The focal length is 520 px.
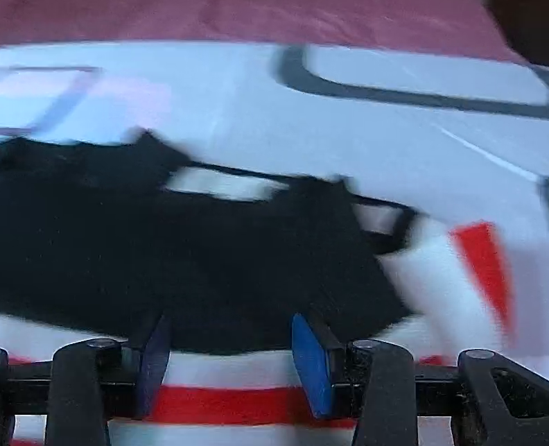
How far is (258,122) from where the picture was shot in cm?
29.8

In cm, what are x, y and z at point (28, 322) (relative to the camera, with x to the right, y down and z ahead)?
(-9.0, 3.8, 17.3)

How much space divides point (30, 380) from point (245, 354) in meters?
0.096

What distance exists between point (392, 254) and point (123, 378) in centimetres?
13.9

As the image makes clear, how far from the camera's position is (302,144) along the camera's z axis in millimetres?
280

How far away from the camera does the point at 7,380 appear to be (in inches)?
3.12

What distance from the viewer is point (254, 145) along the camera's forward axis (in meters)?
0.277

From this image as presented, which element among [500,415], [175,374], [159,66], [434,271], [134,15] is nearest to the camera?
[500,415]

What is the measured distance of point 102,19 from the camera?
1.291m

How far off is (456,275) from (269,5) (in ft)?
3.858

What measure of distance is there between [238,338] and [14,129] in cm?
21.9

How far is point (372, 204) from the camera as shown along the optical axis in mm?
235

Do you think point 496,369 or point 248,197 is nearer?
point 496,369

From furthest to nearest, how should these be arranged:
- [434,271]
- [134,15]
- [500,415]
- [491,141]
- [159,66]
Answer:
[134,15]
[159,66]
[491,141]
[434,271]
[500,415]

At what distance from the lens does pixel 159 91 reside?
33.0 centimetres

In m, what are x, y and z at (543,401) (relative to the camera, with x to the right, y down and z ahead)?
(0.045, 0.030, 0.074)

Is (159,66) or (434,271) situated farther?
(159,66)

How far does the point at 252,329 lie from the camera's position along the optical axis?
0.581 ft

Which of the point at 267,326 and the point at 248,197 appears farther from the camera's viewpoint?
the point at 248,197

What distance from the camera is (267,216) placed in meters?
0.218

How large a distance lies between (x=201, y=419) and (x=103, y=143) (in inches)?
7.20

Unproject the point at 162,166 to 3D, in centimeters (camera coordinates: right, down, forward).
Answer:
(-5.5, -2.8, 24.9)

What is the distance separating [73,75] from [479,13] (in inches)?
47.33
